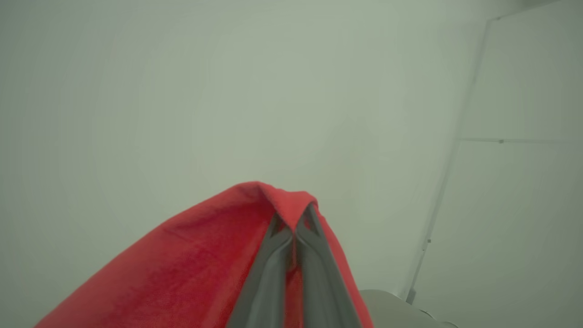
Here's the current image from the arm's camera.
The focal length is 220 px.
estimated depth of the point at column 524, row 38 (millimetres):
850
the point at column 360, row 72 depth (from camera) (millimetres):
733
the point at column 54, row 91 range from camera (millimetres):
418
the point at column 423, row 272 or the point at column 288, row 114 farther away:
point at column 423, row 272
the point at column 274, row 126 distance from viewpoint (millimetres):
622
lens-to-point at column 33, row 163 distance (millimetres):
423
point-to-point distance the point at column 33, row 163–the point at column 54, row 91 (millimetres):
147
